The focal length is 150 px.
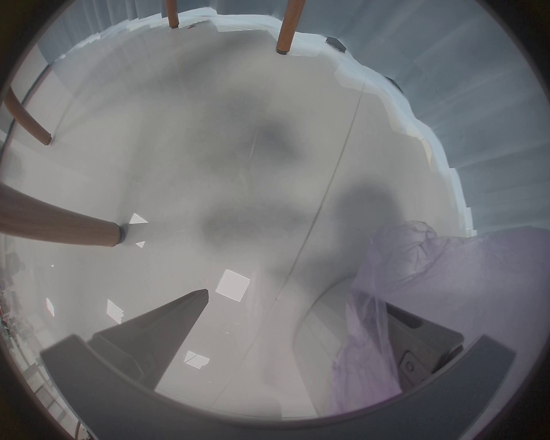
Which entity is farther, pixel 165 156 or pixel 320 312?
pixel 320 312

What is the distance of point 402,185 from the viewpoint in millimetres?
227

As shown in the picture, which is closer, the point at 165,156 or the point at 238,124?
the point at 165,156

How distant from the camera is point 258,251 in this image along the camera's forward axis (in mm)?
162

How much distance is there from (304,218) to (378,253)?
126 millimetres

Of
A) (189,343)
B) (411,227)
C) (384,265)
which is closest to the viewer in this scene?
(189,343)

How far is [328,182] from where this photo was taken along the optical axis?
18.7cm

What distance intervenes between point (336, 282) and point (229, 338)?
0.153 meters

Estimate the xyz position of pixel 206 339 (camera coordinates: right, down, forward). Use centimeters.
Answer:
(-8.1, 14.3, 13.8)

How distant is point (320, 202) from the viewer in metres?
0.182

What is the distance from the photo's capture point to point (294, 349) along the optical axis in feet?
0.529

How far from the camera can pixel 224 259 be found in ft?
0.502

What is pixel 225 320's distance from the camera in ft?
0.482

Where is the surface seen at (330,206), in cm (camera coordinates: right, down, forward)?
(7.2, -1.8, 18.5)

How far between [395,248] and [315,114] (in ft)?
0.794

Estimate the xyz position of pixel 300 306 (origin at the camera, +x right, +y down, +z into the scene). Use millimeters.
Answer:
(32, 107, 167)

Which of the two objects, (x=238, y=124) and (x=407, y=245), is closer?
(x=238, y=124)

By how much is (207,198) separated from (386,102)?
449mm

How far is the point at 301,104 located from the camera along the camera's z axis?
0.622 ft

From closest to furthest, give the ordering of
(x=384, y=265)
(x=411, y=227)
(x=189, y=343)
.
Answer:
(x=189, y=343), (x=384, y=265), (x=411, y=227)

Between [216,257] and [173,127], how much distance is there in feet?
0.561

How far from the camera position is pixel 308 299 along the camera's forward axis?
0.170m

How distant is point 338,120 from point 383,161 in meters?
0.108
